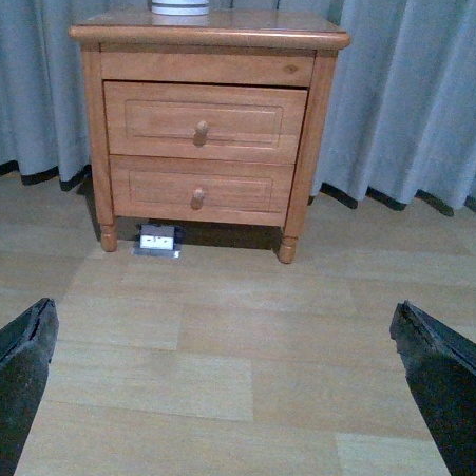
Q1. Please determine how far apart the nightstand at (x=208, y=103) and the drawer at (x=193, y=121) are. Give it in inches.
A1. 1.7 in

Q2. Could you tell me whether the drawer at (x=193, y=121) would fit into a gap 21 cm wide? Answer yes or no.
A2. yes

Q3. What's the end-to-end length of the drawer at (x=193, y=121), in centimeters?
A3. 36.4 cm

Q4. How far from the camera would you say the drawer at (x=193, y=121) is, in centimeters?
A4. 80.1 cm

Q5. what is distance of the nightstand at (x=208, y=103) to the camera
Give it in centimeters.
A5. 78.2 cm

